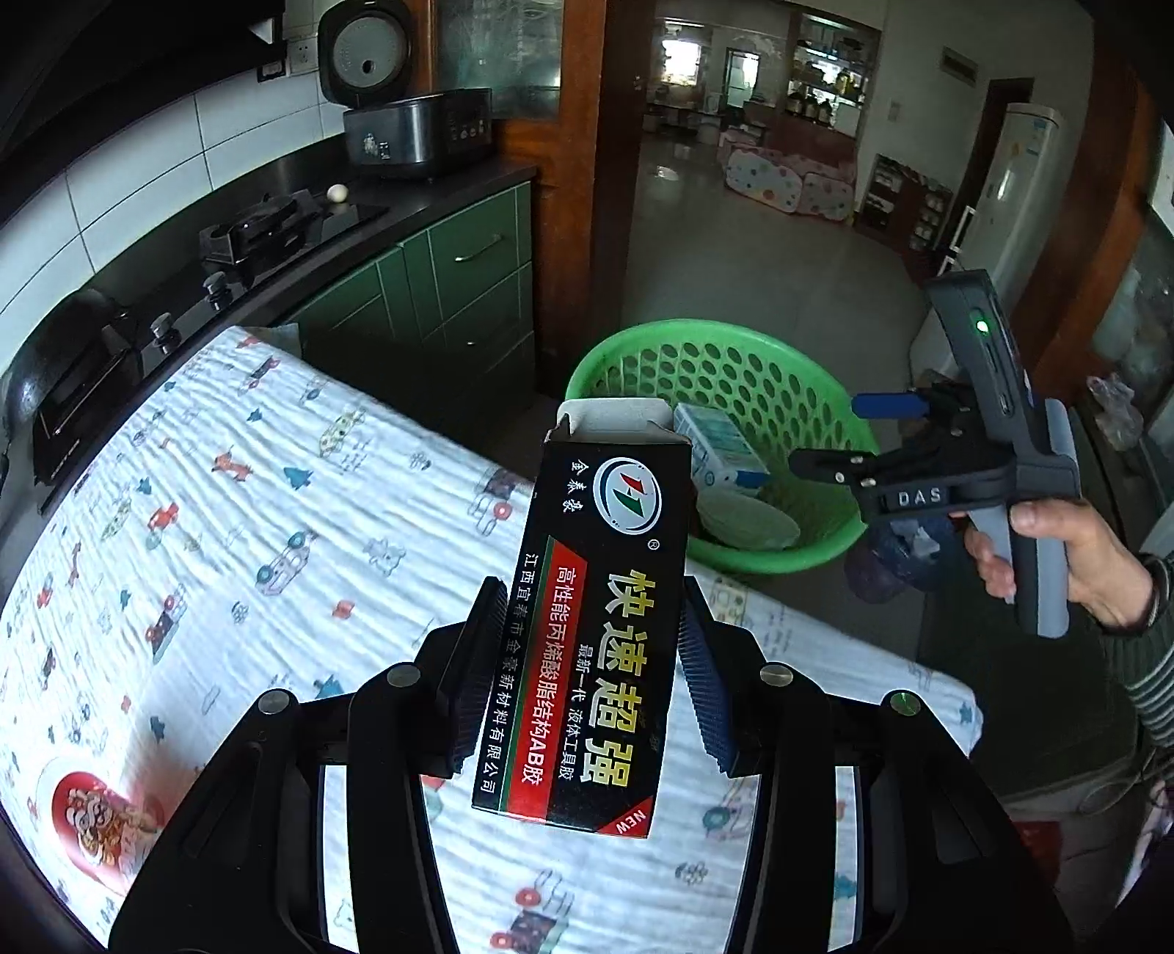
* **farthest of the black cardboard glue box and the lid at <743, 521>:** The lid.
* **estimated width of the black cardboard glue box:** 4.2 centimetres.
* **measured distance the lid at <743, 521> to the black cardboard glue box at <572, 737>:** 31.0 centimetres.
